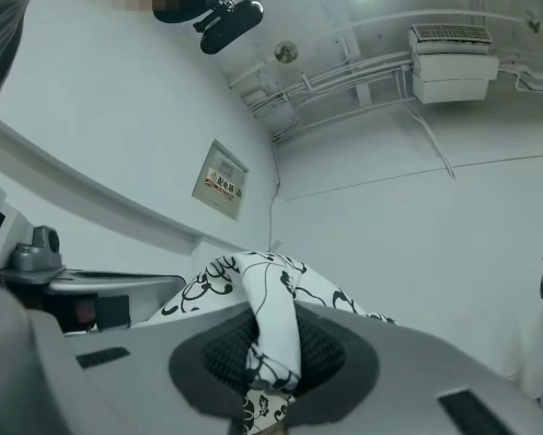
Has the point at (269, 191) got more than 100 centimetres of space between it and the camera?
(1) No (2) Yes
2
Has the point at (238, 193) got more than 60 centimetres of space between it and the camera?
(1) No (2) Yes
2
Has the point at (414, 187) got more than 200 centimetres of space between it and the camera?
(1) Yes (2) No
2
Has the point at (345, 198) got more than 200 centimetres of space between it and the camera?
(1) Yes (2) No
2
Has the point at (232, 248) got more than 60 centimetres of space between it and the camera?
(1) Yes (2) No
1
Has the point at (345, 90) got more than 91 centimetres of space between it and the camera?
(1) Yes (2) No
1
